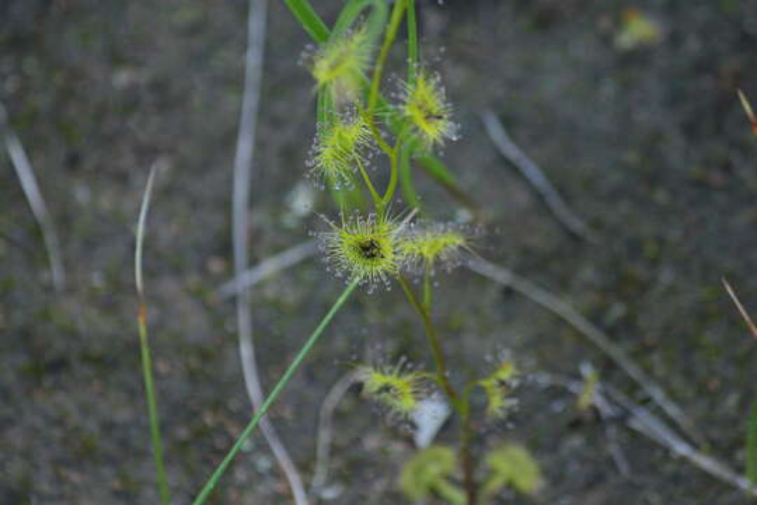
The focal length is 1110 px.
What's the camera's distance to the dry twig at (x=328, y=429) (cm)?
About 15.0cm.
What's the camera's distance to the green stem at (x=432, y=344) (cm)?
About 12.0cm.
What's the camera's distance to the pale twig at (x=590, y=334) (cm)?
About 15.3cm.
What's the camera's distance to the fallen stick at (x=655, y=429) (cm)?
About 14.6cm.
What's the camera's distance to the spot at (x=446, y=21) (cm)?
About 17.5cm.
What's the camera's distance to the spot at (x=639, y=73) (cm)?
About 16.7cm.
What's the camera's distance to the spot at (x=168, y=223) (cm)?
About 16.6cm.
